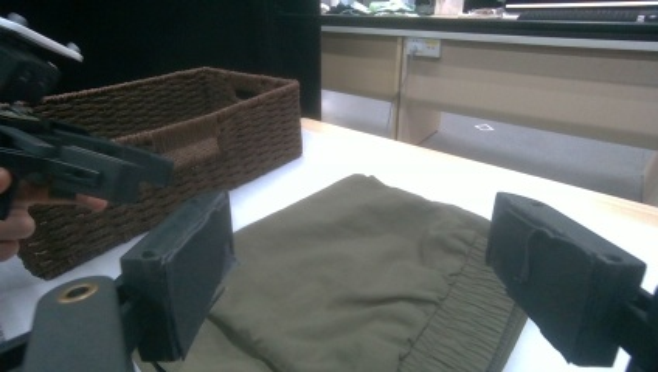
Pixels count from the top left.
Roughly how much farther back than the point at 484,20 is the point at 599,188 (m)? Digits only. 0.387
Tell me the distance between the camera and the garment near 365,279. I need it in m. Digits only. 0.300
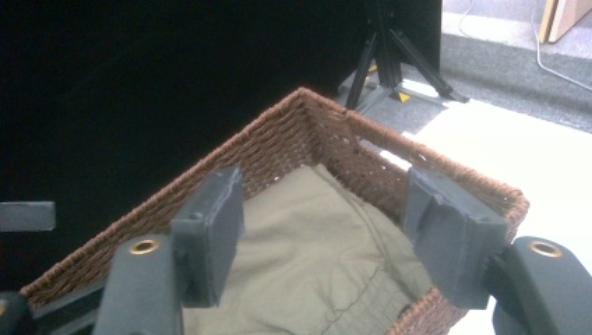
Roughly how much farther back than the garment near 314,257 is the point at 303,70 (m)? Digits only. 0.900
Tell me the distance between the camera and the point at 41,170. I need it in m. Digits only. 0.830
